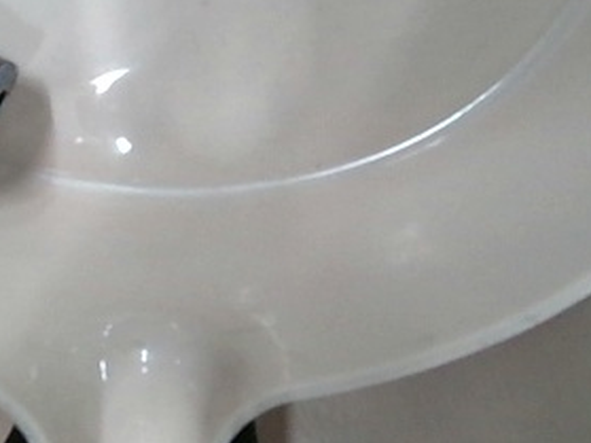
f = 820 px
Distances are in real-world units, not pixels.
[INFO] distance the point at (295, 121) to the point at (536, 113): 49mm.
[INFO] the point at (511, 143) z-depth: 167mm.
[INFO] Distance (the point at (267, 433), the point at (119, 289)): 65mm.
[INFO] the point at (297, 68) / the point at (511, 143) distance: 46mm.
